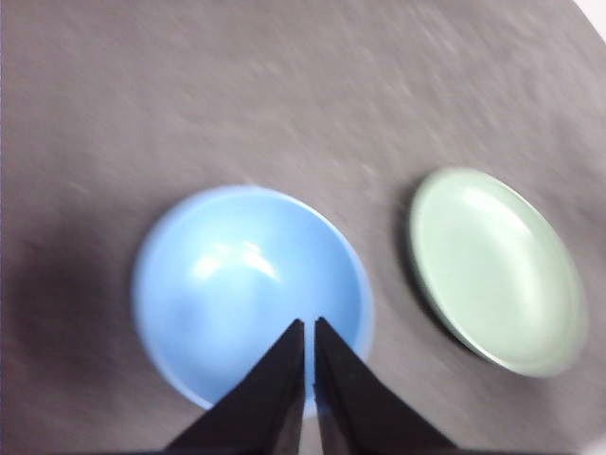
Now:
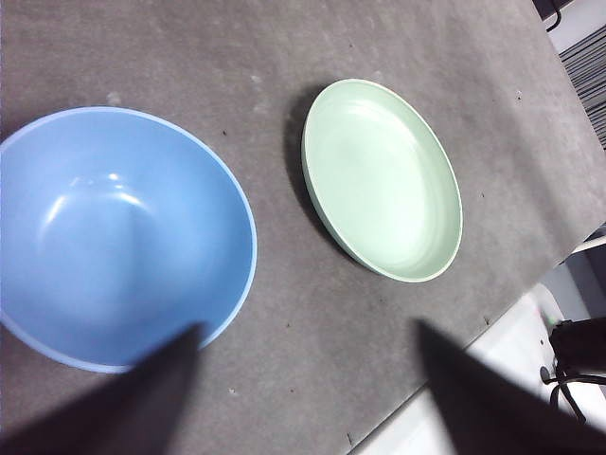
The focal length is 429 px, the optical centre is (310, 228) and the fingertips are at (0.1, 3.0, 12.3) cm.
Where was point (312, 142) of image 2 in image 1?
[424, 228]
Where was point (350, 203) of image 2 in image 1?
[457, 287]
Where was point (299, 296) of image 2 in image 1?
[401, 373]
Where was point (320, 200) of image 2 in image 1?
[430, 282]
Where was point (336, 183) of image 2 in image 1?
[443, 267]
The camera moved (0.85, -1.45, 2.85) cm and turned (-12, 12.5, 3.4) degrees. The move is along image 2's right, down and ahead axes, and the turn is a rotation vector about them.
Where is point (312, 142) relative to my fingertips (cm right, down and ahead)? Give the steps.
In image 1: (424, 228)
Lens distortion: small, but the point shifts too little to triangulate reliably
Estimated depth ≈ 36.1 cm
Right of the camera = (x - centre x) × depth / focal length = (312 - 310) × 36.1 / 429 = 0.2 cm
Down from the camera = (y - centre y) × depth / focal length = (142 - 228) × 36.1 / 429 = -7.2 cm
From the fingertips = (right, down, depth) - fingertips = (0.2, -7.2, 36.1) - (0.1, 3.0, 12.3) = (0.1, -10.2, 23.8) cm
Is that point where the fingertips would close? no
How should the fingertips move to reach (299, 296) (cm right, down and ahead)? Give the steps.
In image 1: (401, 373)
Lens distortion: small
With the camera's turn undone = (401, 373) rotated by (12, -12.5, -3.4) degrees = (309, 273)
Disparity in y = 273 - 296 = -23 px
Pixels from centre = 273 - 228 = 45 px
Depth = (focal length × move down - pixels from centre × move ahead) / disparity = (429 × (-1.45) - 45 × 2.85) / (-23) = (-622.05 - 128.25) / (-23) = -750.3 / (-23) = 32.6 cm
Right of the camera = (x - centre x) × depth / focal length = (299 - 310) × 32.6 / 429 = -0.8 cm
Down from the camera = (y - centre y) × depth / focal length = (296 - 228) × 32.6 / 429 = 5.2 cm
From the fingertips = (right, down, depth) - fingertips = (-0.8, 5.2, 32.6) - (0.1, 3.0, 12.3) = (-0.9, 2.2, 20.3) cm
Is that point where the fingertips would close? no
